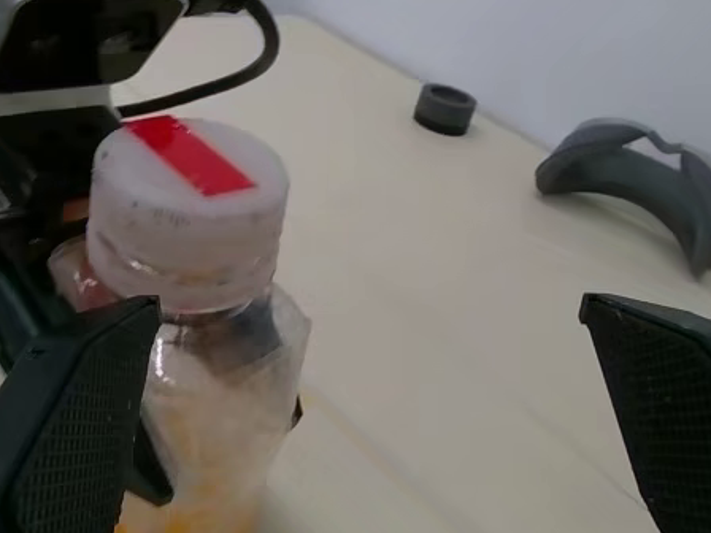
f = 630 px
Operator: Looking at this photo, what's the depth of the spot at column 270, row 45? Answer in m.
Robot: Approximately 0.222 m.
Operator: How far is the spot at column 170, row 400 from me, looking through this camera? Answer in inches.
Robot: 4.9 in or so.
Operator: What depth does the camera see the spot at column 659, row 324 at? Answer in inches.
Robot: 3.4 in or so.
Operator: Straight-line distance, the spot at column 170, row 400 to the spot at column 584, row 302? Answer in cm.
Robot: roughly 8.0 cm
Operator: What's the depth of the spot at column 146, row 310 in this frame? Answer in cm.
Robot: Close to 9.4 cm.
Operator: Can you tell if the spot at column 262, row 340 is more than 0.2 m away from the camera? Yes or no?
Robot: no
